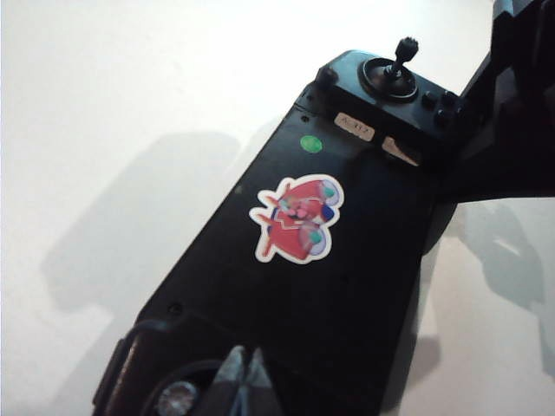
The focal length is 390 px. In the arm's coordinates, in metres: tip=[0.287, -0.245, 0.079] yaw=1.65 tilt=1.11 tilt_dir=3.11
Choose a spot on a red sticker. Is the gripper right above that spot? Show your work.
Red sticker: pixel (299, 212)
Where the gripper would land: (219, 400)
Error right in the image ≈ 0.021 m
Error up in the image ≈ 0.064 m
Image right, in the arm's axes = (cos(yaw), sin(yaw)) = (cos(1.65), sin(1.65)) = (-0.079, 0.997)
Image up, in the arm's axes = (-sin(yaw), cos(yaw)) = (-0.997, -0.079)
Move = error right * image right + error up * image up = 0.021 * (-0.079, 0.997) + 0.064 * (-0.997, -0.079) = (-0.065, 0.016) m
New position = tip + move = (0.287, -0.245) + (-0.065, 0.016) = (0.222, -0.229) m
Distance to move = sqrt((-0.065)^2 + 0.016^2) = 0.067 m
Lined up (within 0.02 m)? 0.067 >= 0.02, so no
